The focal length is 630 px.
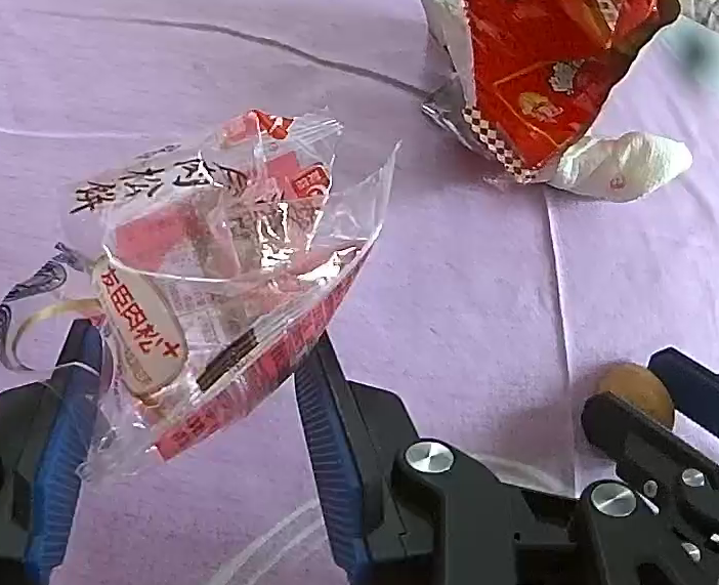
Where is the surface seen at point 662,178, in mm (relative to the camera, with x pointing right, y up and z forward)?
(117, 37, 218)

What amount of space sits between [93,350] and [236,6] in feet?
0.539

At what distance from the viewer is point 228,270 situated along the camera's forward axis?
102mm

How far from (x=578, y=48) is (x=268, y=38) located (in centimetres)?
11.2

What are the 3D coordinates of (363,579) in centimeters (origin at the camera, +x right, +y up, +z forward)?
(0.2, -3.6, 7.5)

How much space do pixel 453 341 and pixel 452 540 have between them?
0.121m

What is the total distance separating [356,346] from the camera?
18.1cm

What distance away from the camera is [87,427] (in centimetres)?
9.0

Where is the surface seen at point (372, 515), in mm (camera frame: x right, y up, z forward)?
(3, -29, 79)

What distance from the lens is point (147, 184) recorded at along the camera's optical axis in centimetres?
11.0

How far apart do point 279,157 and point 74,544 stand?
4.13 inches

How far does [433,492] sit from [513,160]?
134 mm

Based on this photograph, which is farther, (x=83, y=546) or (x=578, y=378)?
(x=578, y=378)

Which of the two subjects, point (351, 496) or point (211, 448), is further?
point (211, 448)

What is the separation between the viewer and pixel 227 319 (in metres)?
0.099

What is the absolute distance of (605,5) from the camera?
0.645 ft

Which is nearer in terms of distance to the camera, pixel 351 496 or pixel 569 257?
pixel 351 496

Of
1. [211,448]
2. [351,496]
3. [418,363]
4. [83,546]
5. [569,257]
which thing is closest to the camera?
[351,496]

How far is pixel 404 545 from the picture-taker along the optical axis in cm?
7.6

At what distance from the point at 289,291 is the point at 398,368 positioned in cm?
8.3

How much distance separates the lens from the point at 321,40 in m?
0.218

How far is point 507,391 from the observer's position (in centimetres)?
19.3

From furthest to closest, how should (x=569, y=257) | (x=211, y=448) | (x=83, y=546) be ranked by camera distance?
1. (x=569, y=257)
2. (x=211, y=448)
3. (x=83, y=546)
